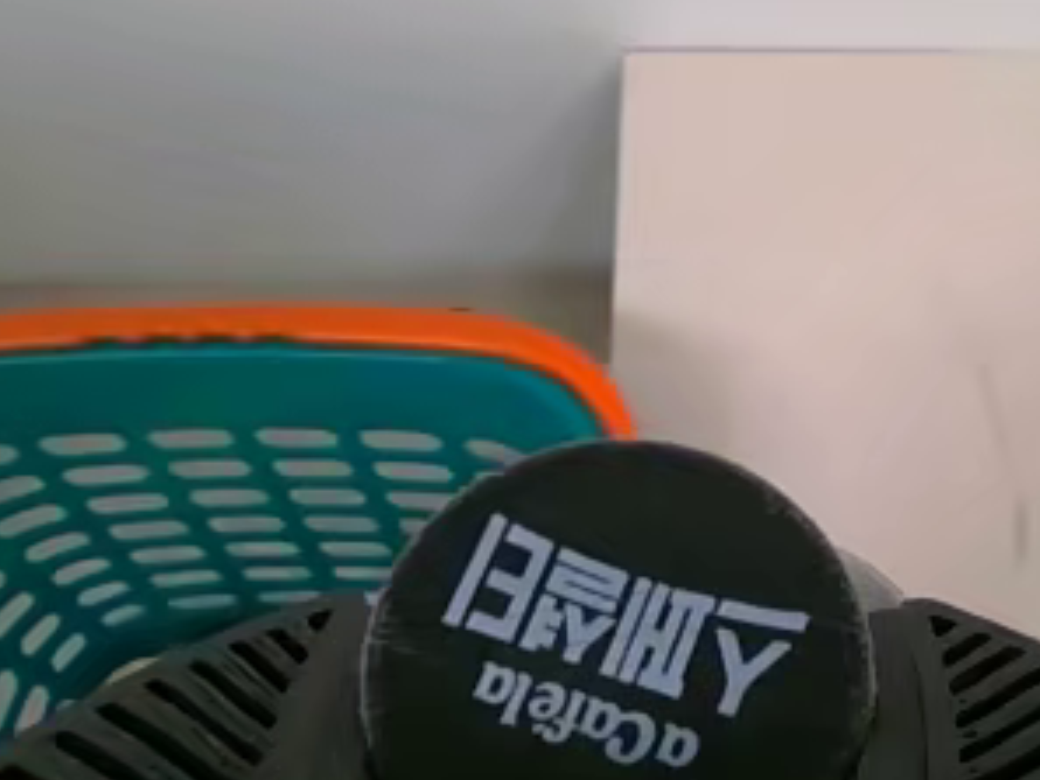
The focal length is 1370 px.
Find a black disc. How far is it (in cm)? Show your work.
Location: (614, 673)
Endpoints: (365, 697), (870, 697)
Span in the image = 870 - 365 = 505 px
Actual span ≈ 3.8 cm
Depth = focal length · actual span / span in the image = 1370 · 3.8 / 505 = 10.3 cm
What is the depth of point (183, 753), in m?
0.101
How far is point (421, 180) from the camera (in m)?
0.552
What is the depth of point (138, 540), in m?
0.485
